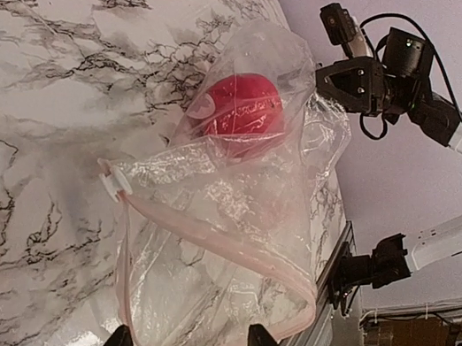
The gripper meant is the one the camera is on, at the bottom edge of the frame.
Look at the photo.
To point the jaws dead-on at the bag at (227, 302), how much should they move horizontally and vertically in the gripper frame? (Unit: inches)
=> It's 1.3 inches to the right and 4.3 inches down.
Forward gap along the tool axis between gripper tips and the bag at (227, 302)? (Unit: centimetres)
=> 11.9 centimetres in the pointing direction.
